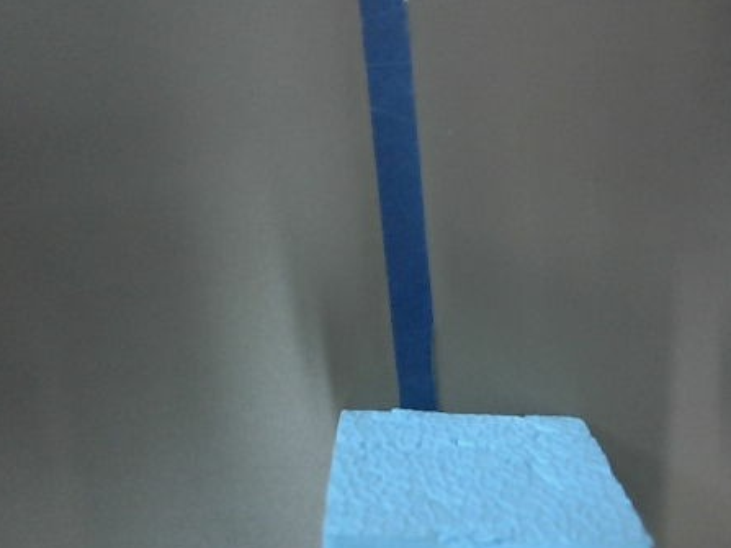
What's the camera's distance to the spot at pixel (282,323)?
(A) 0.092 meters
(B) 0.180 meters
B
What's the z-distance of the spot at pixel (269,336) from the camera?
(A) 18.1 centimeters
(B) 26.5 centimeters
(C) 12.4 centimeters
A
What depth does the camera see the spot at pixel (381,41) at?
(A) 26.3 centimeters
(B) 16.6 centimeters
B
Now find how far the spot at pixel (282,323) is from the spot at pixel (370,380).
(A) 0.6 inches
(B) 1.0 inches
B
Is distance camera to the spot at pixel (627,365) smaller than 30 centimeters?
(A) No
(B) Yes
B
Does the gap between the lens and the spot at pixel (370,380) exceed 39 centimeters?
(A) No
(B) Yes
A
